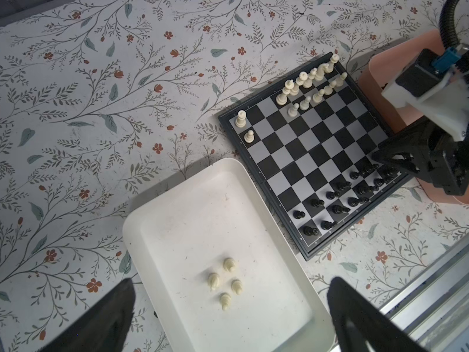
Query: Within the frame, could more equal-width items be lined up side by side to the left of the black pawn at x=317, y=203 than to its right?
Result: yes
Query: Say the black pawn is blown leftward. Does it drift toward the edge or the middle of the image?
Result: the middle
